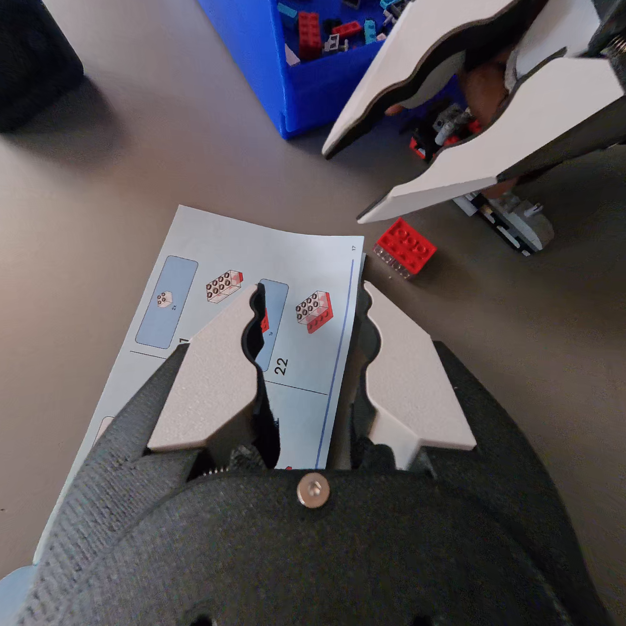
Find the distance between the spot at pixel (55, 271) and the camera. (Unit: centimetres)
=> 15.3 centimetres
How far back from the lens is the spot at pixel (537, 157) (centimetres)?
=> 10.4 centimetres
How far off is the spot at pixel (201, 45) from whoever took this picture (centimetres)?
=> 20.2 centimetres
